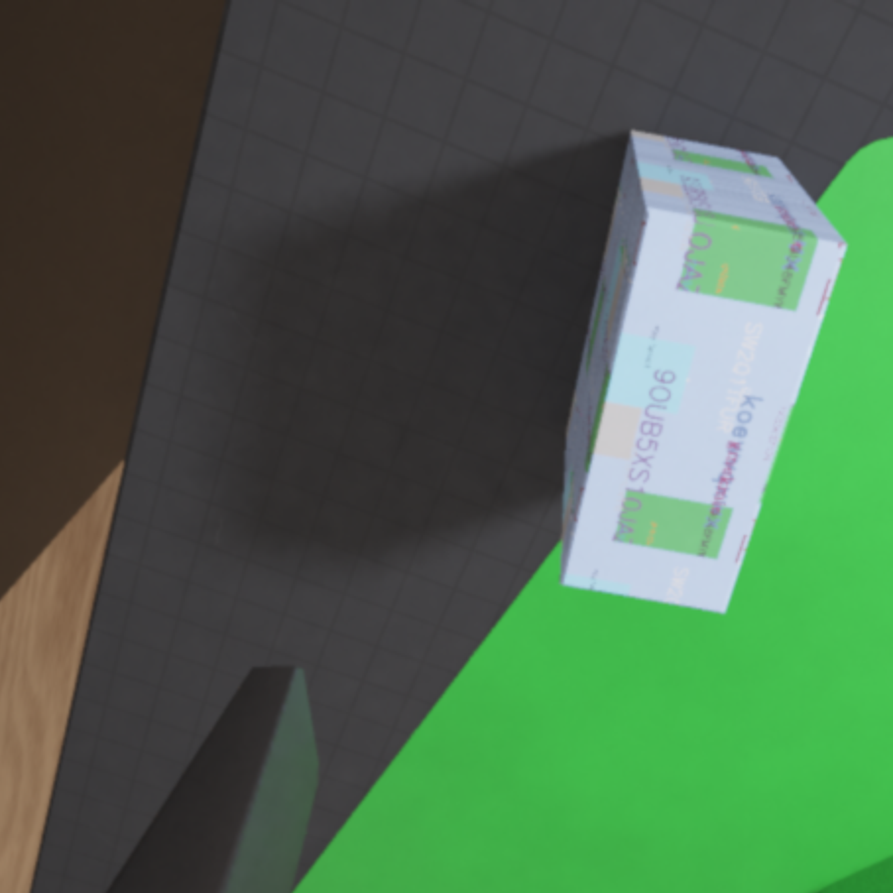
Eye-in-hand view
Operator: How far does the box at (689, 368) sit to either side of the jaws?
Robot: right by 21 millimeters
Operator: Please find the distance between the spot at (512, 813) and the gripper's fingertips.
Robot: ~275 millimeters
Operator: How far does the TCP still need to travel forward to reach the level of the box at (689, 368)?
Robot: ~98 millimeters
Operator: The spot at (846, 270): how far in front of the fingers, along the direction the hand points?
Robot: ~174 millimeters
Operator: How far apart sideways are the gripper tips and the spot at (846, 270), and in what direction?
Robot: right by 73 millimeters
